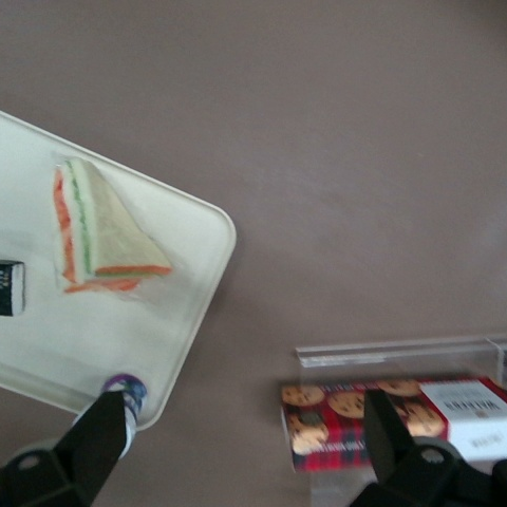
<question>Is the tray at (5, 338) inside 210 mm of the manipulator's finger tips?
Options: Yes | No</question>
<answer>No</answer>
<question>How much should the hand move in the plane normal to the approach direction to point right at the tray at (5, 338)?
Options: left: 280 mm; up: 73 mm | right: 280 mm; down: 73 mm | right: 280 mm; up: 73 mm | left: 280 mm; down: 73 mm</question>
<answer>left: 280 mm; down: 73 mm</answer>
